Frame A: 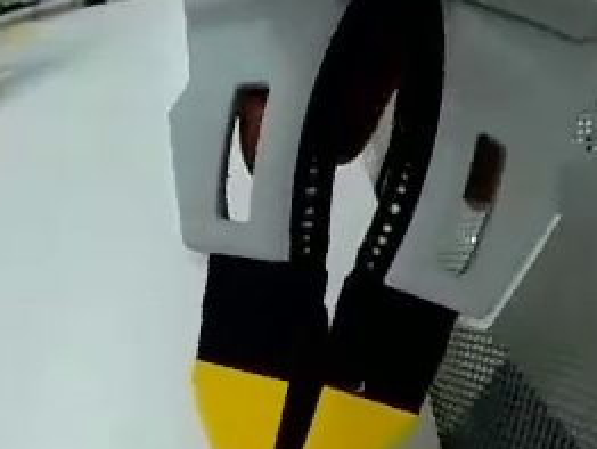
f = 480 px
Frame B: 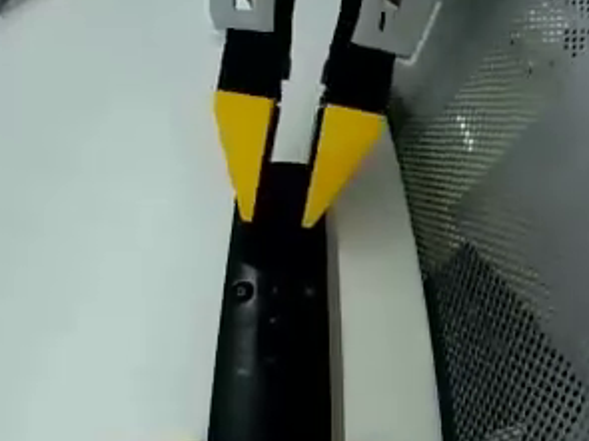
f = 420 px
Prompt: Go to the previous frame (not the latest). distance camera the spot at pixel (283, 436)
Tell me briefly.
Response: Roughly 9.9cm.

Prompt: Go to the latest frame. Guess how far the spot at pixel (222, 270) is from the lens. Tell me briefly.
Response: Somewhere near 17.3cm.

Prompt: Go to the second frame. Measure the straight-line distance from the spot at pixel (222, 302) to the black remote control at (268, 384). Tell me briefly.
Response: Approximately 3.7cm.

